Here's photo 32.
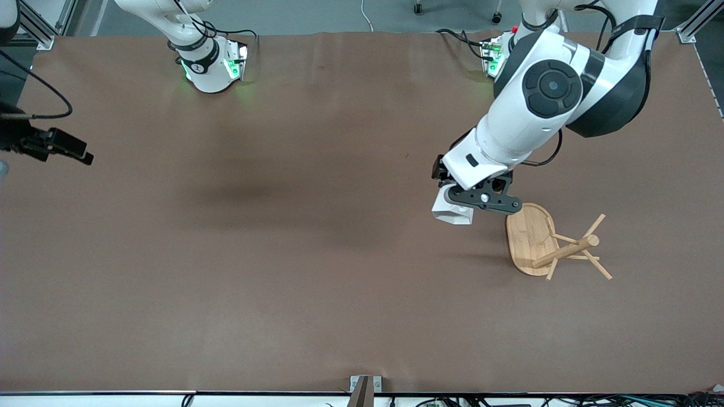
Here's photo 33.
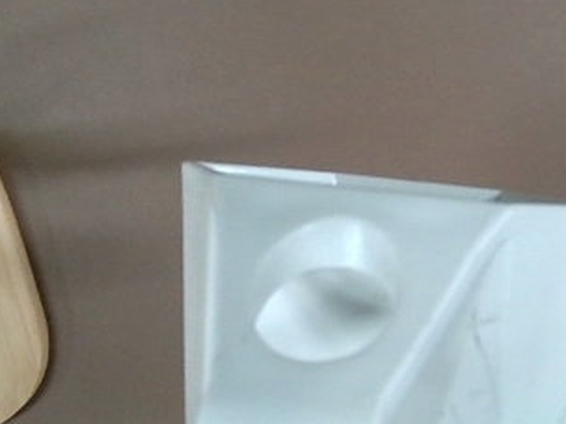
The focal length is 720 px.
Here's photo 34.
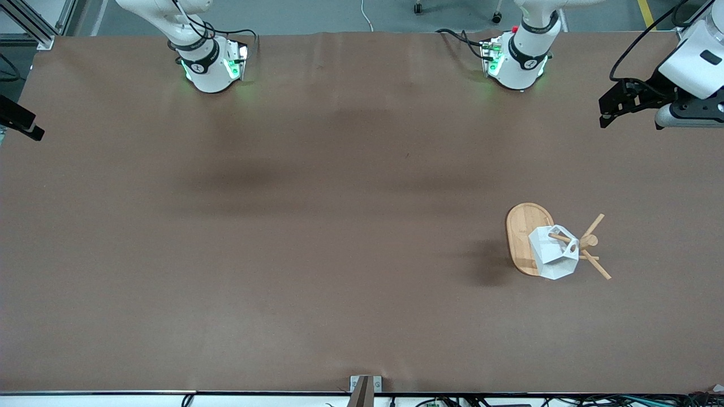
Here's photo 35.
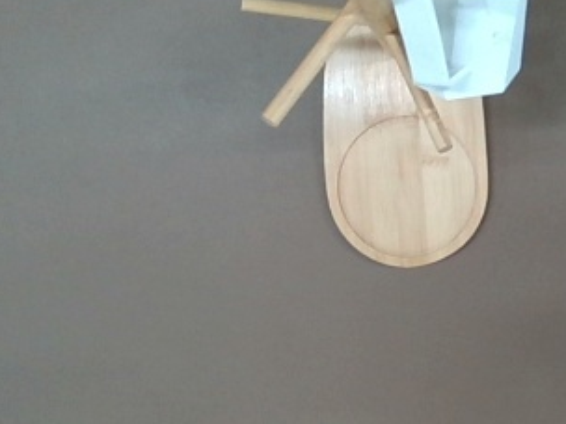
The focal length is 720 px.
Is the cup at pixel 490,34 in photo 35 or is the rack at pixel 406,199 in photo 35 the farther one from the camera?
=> I think the rack.
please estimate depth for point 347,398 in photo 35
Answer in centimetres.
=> About 64.9 cm from the camera.
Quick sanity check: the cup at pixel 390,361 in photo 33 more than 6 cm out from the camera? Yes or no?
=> yes
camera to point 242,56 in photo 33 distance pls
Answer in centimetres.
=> About 46.9 cm from the camera.
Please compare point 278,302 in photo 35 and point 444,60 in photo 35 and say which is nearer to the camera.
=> Closer: point 444,60 in photo 35
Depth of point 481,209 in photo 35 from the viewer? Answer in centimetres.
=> 59.6 cm from the camera.
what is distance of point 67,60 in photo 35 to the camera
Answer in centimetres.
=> That's 67.3 cm.
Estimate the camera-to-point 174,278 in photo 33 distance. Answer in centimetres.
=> The depth is 49.3 cm.
